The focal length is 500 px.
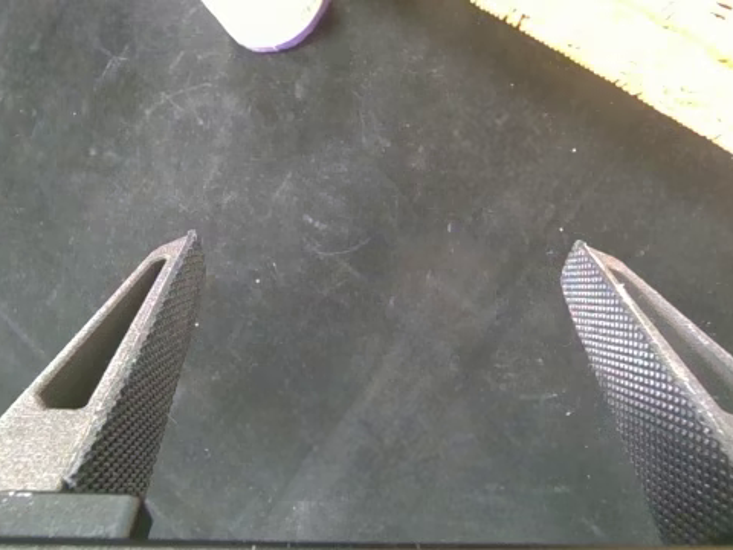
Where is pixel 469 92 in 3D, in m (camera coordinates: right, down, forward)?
(0.054, -0.095, 0.262)

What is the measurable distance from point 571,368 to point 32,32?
0.381 metres

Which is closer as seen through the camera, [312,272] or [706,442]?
[706,442]

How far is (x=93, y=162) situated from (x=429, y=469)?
0.267m

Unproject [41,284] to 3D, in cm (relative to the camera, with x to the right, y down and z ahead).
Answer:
(-20.4, 0.6, 30.2)

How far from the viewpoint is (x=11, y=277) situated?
30.5 cm

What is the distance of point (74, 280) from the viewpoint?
0.978ft

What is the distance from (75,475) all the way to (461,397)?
0.213m

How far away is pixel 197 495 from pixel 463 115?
0.849 feet

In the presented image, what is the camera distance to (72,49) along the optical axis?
0.304 metres

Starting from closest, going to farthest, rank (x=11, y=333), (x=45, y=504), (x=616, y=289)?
(x=45, y=504)
(x=616, y=289)
(x=11, y=333)

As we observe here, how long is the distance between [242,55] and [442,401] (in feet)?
0.735

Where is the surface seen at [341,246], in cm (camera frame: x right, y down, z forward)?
(-1.4, -1.5, 27.2)

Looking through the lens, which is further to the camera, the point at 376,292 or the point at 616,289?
the point at 376,292

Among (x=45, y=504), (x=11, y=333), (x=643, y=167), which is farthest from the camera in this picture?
(x=11, y=333)

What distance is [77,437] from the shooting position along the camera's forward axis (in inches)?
2.90

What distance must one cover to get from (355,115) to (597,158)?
0.127 metres

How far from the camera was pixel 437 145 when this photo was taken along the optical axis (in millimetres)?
265

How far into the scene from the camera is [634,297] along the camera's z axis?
104 mm

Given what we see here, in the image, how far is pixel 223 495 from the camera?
278 mm

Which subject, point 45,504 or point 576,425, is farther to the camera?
point 576,425

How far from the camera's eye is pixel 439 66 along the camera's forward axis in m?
0.266

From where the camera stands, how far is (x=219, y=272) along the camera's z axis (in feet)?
0.929
